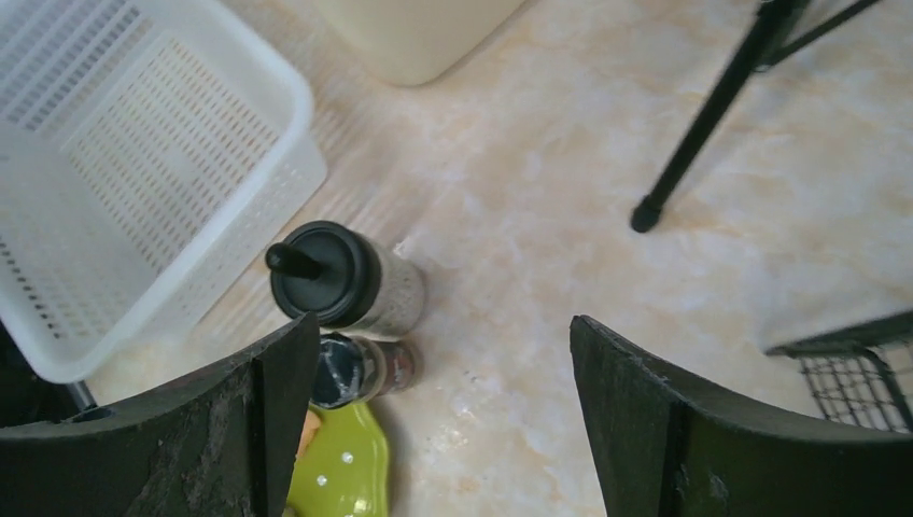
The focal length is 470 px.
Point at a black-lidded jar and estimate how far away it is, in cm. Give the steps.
Position in the image: (340, 279)
Edge pixels: (329, 329), (359, 233)
Apparent size = √((359 − 329)² + (329 − 233)²) = 101 px
True size ≈ 5.7 cm
Depth = focal length × true size / apparent size = 470 × 5.7 / 101 = 26.5 cm
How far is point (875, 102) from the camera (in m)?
0.315
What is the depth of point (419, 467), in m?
0.336
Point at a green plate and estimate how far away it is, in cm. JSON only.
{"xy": [337, 489], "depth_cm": 33.7}
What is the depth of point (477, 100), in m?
0.389
